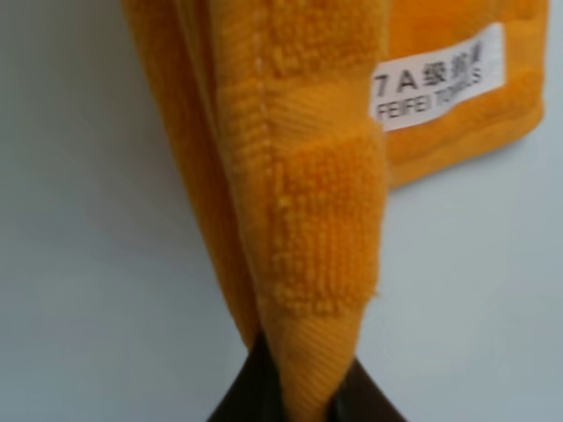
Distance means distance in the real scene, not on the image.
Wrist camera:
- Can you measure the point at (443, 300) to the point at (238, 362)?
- Around 5.4 inches
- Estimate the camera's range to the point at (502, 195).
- Around 12.0 inches
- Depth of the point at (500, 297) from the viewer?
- Around 13.8 inches
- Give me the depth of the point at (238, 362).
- Around 10.4 inches
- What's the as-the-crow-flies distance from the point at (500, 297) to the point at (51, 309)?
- Around 10.8 inches
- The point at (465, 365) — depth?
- Around 14.6 inches
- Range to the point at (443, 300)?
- Around 12.9 inches
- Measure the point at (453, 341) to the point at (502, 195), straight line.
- Around 4.2 inches
